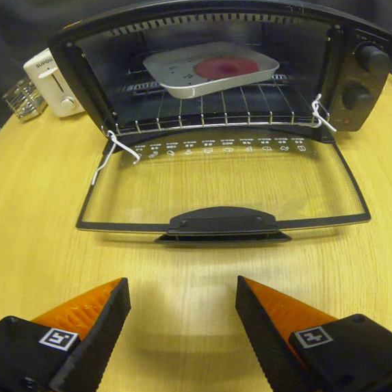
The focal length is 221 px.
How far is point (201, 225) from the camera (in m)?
0.16
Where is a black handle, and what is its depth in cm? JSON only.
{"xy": [223, 222], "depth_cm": 15.6}
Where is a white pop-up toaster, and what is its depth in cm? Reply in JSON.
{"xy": [54, 82], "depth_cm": 27.9}
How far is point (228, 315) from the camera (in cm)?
14.3
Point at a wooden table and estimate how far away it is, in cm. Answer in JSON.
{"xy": [16, 230], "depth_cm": 23.6}
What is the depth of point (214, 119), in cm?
22.2
